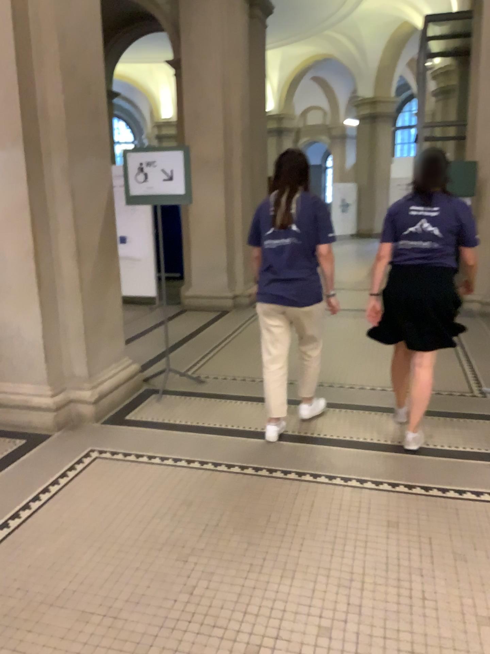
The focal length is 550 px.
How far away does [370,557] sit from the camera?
224 cm

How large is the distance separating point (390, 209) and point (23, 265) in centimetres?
228

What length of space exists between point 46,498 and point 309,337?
1.72m

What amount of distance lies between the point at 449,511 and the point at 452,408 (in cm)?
137

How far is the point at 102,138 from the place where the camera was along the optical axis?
3.83 meters

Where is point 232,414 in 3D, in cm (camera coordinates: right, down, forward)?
(-8, 65, 377)

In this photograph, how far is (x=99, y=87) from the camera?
380 cm

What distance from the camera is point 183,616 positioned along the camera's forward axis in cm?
195

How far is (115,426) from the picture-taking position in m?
3.61

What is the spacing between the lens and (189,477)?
9.63 ft

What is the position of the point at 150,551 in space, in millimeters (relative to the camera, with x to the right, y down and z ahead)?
(-393, 974, 2309)

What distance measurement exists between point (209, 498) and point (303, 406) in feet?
3.57

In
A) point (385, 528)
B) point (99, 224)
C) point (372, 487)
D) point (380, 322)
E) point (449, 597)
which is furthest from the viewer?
point (99, 224)

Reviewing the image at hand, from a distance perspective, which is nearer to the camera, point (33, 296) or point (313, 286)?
point (313, 286)

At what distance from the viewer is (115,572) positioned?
218 centimetres

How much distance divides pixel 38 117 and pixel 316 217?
1.79m

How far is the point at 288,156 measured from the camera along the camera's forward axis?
3.23 m

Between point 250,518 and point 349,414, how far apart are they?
4.70ft

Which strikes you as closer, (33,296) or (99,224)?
(33,296)

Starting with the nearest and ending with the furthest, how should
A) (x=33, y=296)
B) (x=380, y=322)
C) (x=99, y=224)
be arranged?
(x=380, y=322), (x=33, y=296), (x=99, y=224)

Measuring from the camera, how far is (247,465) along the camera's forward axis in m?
3.06

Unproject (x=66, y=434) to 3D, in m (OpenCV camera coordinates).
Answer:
(-1.14, 0.73, 3.52)

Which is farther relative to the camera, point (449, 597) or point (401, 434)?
point (401, 434)
